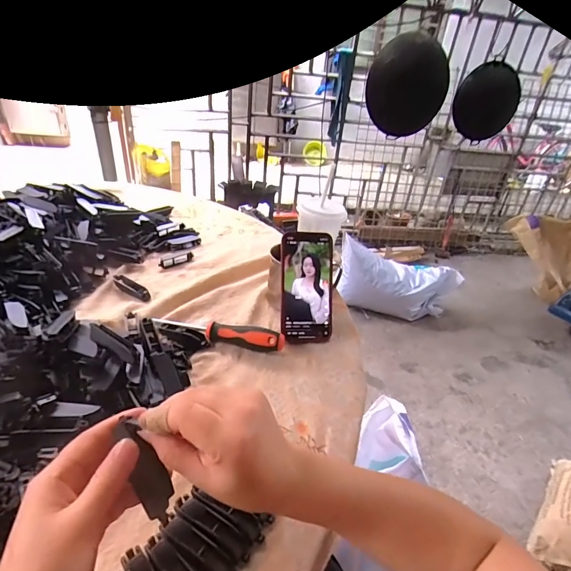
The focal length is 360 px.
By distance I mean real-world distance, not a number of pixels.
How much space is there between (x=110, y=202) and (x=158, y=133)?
4.666ft

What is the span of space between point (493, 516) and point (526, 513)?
0.330 ft

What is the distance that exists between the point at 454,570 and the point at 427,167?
1.79 metres

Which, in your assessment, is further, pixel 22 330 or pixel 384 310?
pixel 384 310

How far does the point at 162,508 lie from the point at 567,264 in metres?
1.53

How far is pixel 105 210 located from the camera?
0.66 m

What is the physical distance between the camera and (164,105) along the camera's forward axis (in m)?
1.85

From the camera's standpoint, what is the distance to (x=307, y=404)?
439 mm

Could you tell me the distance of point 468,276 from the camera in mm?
1724

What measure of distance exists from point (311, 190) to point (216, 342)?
172.7 centimetres

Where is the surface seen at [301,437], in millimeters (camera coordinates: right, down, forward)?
(17, 167, 401)

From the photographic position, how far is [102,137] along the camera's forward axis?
179.3 centimetres

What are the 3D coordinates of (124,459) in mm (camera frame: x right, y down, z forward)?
(-107, 116, 243)

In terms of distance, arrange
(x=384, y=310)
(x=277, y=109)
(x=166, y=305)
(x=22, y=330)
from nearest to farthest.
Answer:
(x=22, y=330) → (x=166, y=305) → (x=384, y=310) → (x=277, y=109)

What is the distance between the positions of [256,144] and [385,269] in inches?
64.48

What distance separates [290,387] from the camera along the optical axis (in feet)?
1.51

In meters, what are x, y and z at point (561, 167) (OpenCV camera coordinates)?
(1.140, -0.486, 1.504)

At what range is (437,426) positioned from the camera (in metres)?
1.25

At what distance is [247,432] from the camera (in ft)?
0.77

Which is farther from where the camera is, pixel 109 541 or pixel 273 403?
pixel 273 403

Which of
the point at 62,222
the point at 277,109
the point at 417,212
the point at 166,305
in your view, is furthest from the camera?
the point at 277,109

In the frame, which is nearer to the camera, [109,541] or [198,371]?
[109,541]

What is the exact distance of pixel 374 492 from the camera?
0.29m
